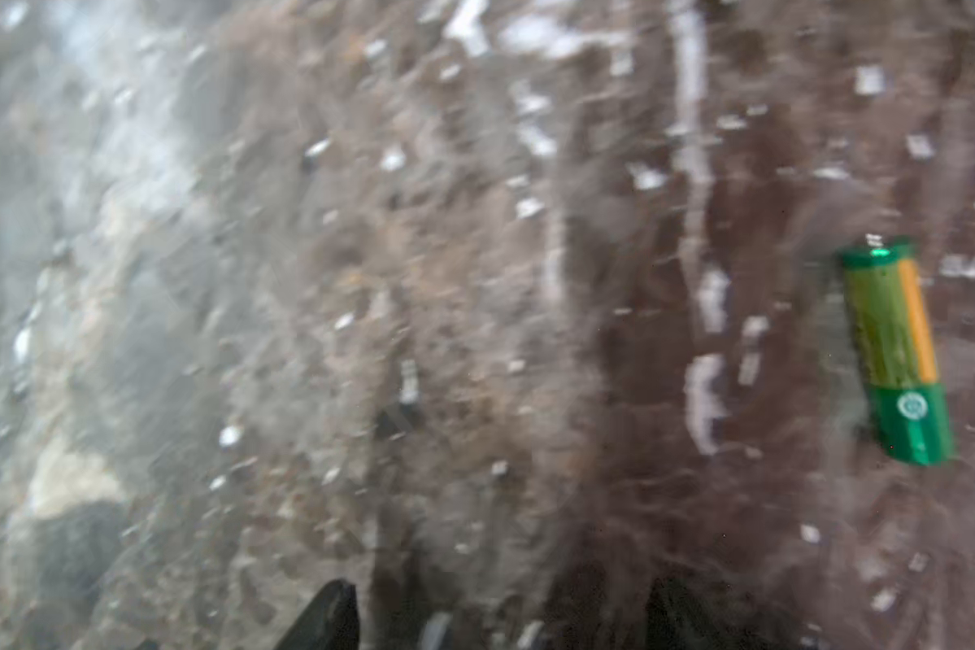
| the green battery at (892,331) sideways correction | Right by 8.9 centimetres. |
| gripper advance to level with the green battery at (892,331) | 4.5 centimetres. |
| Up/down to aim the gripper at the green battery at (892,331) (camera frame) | Up. |
